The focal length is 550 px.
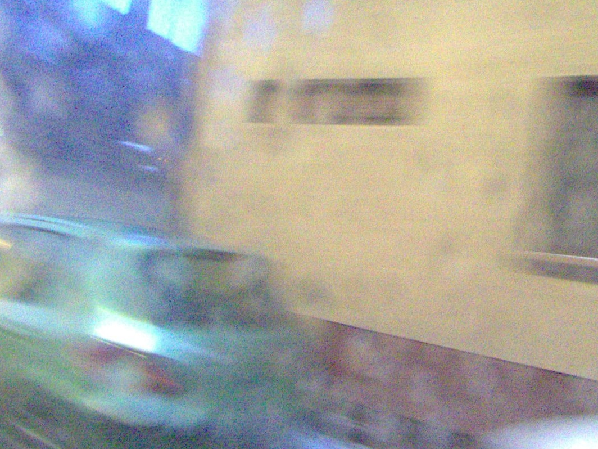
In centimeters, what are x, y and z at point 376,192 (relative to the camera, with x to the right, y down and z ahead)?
(76, -30, 533)

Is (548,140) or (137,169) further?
(137,169)

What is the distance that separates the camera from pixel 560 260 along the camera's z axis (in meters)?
4.31

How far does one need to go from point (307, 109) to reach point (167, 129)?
994 centimetres

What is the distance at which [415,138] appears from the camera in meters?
5.15

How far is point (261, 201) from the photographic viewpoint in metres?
6.17

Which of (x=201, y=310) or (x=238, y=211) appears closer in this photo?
(x=201, y=310)

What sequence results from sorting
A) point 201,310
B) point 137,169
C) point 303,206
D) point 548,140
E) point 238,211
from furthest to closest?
point 137,169 → point 238,211 → point 303,206 → point 548,140 → point 201,310

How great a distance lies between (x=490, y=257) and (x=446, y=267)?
41cm

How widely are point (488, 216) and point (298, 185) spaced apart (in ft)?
6.86

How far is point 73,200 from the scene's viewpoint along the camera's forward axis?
1175 cm

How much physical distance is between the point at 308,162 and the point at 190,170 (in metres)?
1.61

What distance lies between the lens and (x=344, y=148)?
5.63 metres

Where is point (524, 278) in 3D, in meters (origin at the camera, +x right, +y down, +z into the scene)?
(1.90, 0.44, 4.45)

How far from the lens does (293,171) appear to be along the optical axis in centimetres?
599

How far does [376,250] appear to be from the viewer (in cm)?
525

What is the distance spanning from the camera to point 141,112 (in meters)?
14.7

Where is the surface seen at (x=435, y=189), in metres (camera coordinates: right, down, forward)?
(1.26, -0.31, 5.01)

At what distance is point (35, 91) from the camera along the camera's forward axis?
11.8m

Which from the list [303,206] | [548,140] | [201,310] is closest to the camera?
[201,310]

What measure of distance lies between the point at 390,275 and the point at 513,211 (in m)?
1.29

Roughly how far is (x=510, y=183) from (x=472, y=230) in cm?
50

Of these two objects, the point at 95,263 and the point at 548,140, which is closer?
the point at 95,263
